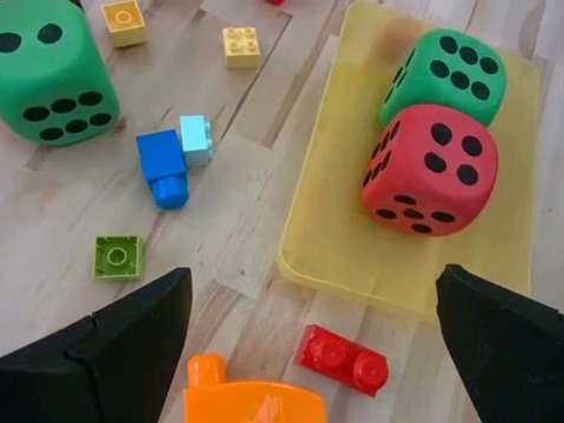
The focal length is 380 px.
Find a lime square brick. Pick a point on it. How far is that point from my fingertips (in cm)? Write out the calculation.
Where the fingertips would meet: pixel (312, 281), depth ≈ 11.0 cm
Lime square brick: pixel (118, 257), depth ≈ 28.5 cm
Forward = object depth - fingertip depth = 28.5 - 11.0 = 17.5 cm
Right of the fingertips ≈ -12.9 cm
Down from the fingertips ≈ 1.3 cm
Distance = √(forward² + right² + down²) = √(17.5² + (-12.9)² + 1.3²) = 21.8 cm
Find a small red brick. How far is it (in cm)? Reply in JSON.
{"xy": [343, 355], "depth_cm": 27.1}
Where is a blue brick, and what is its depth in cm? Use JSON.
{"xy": [162, 166], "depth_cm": 29.7}
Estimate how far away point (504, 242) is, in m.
0.319
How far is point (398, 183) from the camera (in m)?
0.279
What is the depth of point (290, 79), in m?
0.377
